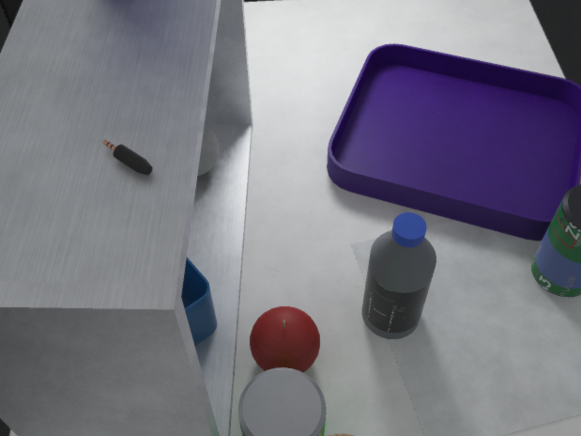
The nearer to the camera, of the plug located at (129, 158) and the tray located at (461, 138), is the plug.
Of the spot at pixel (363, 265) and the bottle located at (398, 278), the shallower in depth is the bottle located at (398, 278).
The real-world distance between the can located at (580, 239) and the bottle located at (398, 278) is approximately 0.191 m.
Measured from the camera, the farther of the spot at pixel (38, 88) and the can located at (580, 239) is the can located at (580, 239).
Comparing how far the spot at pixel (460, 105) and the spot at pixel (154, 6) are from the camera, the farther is the spot at pixel (460, 105).
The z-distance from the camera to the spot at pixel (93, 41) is 0.502 m.
